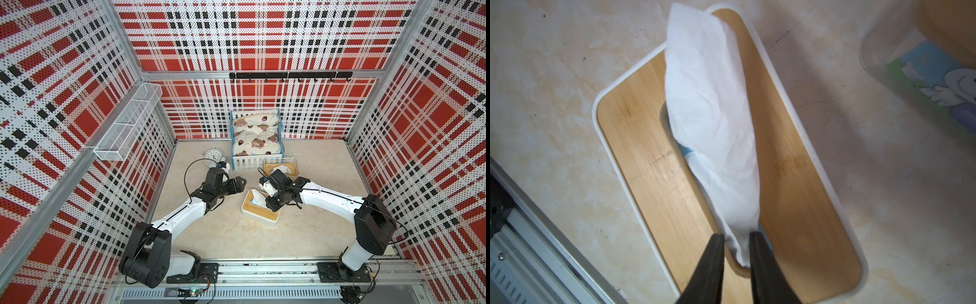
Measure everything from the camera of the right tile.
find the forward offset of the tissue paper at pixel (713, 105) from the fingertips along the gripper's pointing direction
approximately 1.4 centimetres

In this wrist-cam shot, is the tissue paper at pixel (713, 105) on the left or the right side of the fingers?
left

